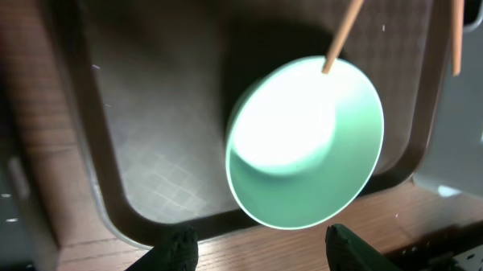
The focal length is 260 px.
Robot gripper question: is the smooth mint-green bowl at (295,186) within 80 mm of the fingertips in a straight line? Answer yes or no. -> No
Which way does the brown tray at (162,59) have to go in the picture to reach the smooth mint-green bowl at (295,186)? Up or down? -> down
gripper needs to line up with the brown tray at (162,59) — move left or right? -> left
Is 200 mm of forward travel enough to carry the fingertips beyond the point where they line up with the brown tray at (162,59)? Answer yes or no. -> Yes
